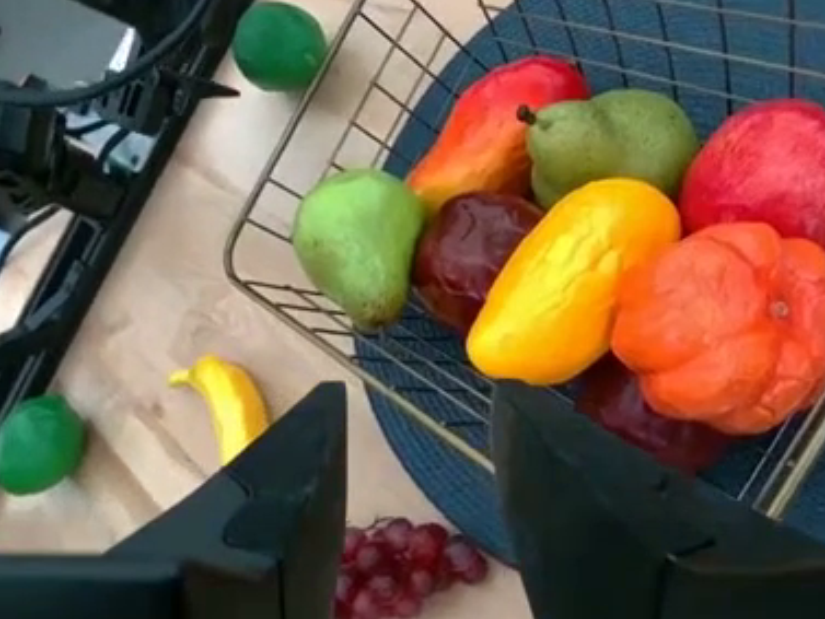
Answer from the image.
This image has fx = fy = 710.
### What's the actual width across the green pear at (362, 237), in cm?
It measures about 7.0 centimeters.

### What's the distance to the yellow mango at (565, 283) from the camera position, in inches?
The yellow mango at (565, 283) sits about 11.2 inches away.

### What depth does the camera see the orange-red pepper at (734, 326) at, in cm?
I'd estimate 23.5 centimeters.

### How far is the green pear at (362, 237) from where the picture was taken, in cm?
36.2 centimeters.

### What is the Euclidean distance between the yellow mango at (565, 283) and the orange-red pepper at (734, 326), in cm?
Around 6.6 centimeters.

